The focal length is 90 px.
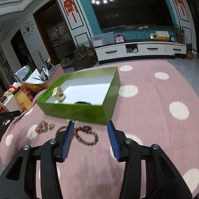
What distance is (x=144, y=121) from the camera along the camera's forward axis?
217mm

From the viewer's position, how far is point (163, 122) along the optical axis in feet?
0.64

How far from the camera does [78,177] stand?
0.15 meters

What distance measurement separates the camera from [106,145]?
0.20 metres

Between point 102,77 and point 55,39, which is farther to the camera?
point 55,39

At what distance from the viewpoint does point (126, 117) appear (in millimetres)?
243

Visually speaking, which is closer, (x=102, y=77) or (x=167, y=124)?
(x=167, y=124)

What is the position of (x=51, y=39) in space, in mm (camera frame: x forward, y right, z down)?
(3042, -1973, -2583)

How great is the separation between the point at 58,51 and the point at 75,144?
3.35m

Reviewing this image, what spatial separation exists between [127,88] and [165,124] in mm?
191

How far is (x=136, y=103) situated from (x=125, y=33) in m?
1.97

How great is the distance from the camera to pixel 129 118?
0.24 m

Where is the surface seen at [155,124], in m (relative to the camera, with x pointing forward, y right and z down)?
(0.200, 0.140, 0.060)

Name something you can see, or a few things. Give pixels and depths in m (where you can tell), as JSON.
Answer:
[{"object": "brown beaded bracelet", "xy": [86, 136]}, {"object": "pale watch", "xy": [59, 94], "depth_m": 0.378}, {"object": "thin bangle", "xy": [60, 129]}, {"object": "red beaded bracelet", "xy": [43, 126]}, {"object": "TV cabinet", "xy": [138, 50], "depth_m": 1.510}, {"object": "green box", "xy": [77, 110], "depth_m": 0.232}]

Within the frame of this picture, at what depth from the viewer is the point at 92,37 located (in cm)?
153.8

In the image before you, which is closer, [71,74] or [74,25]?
[71,74]

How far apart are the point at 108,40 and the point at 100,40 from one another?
0.14 meters

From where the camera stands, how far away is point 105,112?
0.21 m
